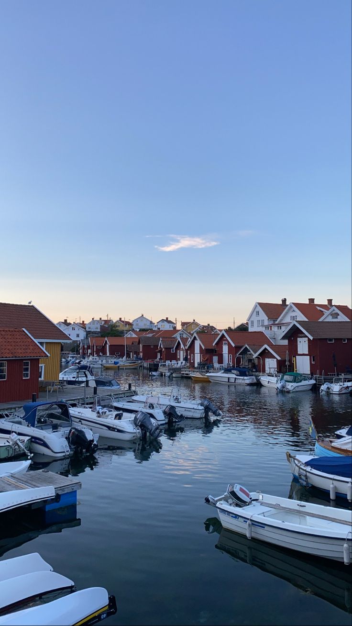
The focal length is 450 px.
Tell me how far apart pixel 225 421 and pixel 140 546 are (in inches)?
745

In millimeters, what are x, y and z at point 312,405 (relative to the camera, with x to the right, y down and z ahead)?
(10959, 7428, 35750)

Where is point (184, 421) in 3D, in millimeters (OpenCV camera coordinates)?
(590, 7252, 29688)

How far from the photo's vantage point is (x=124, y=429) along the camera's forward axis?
23.1 metres

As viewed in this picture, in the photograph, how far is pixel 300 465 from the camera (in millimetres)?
15750

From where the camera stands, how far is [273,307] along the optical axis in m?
78.6

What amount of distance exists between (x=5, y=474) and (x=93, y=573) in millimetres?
5704

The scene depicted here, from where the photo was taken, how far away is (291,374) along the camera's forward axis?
47.6m

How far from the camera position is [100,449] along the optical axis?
72.1 feet

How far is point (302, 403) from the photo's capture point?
122 feet

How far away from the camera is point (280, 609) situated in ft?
28.1

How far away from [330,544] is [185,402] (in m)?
21.1

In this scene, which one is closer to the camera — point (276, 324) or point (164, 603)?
point (164, 603)

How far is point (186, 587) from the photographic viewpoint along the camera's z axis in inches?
365

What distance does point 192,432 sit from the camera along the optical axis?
26.4 meters

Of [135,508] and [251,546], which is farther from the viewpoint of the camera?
[135,508]

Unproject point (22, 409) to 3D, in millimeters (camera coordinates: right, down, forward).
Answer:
(-7533, 4736, 21891)

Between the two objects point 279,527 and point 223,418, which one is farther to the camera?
point 223,418

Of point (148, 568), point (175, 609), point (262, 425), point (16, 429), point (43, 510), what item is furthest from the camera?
point (262, 425)

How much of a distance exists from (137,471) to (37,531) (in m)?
6.25

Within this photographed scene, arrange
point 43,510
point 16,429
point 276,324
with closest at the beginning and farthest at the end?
point 43,510 < point 16,429 < point 276,324

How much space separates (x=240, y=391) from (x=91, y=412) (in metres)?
24.0

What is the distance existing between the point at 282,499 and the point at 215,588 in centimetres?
355
